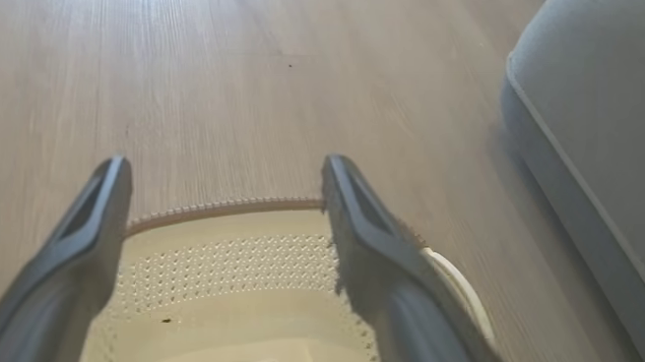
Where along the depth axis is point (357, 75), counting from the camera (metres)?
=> 0.795
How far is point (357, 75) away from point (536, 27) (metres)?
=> 0.263
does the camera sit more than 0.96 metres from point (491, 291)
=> No
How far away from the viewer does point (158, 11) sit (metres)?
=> 0.750
